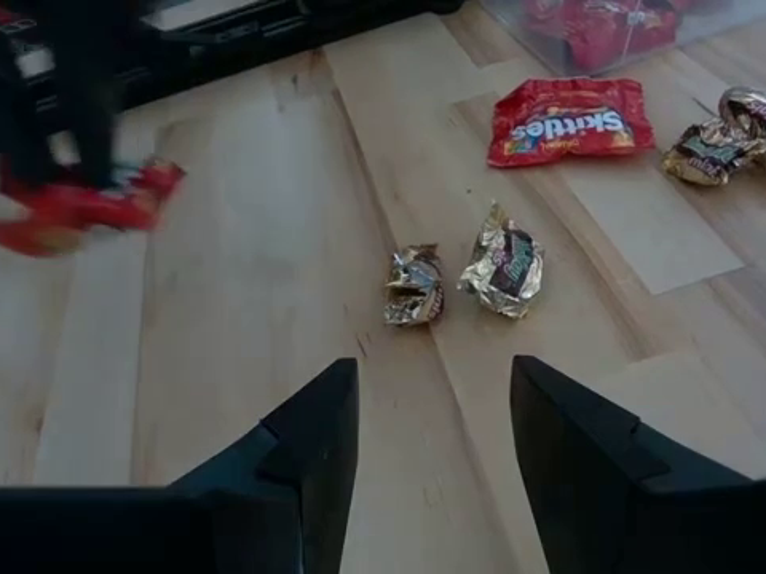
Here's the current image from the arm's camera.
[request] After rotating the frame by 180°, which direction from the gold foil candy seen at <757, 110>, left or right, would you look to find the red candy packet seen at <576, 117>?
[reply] Right
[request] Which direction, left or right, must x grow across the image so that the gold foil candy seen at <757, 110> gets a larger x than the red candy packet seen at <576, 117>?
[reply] Right
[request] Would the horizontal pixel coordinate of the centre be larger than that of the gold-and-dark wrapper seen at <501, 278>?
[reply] No
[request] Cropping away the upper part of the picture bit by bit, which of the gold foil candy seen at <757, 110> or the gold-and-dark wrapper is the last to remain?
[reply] The gold-and-dark wrapper
